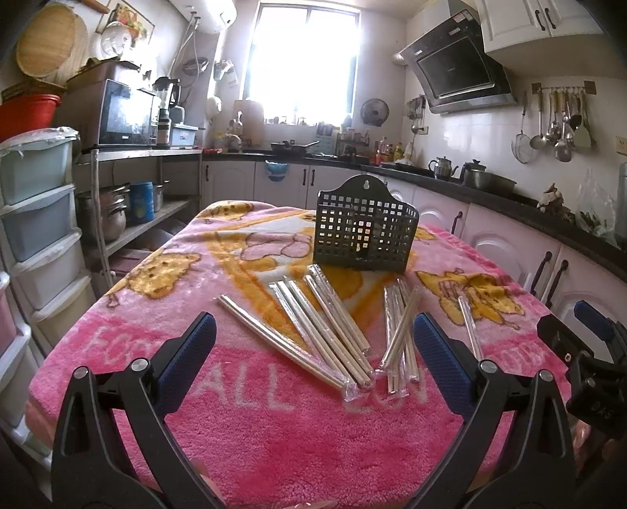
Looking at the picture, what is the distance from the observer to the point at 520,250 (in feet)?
1.55

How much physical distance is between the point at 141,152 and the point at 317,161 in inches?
49.25

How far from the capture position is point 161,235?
1.22 meters

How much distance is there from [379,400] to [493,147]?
4.980 ft

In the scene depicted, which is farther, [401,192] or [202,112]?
[202,112]

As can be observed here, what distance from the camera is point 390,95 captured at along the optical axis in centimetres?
204.5

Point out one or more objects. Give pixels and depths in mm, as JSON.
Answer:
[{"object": "wrapped chopsticks", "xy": [325, 336], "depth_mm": 254}, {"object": "black utensil holder", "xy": [364, 231], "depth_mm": 405}, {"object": "pink blanket", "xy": [274, 450], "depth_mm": 127}]

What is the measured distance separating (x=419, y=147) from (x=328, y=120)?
0.93 meters

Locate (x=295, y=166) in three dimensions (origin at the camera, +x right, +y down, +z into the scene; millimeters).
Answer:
(-135, -629, 1739)

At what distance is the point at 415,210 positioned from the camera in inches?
15.50

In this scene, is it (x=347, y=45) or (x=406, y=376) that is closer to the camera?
(x=406, y=376)

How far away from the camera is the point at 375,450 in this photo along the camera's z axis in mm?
129

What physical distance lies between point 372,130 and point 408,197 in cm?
140.6

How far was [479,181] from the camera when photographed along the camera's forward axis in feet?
3.14

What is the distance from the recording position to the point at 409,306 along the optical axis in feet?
1.04

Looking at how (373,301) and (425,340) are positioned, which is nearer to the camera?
(425,340)

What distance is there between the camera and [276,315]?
283 millimetres

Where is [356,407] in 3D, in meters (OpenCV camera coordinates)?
(0.036, 0.132, 0.170)
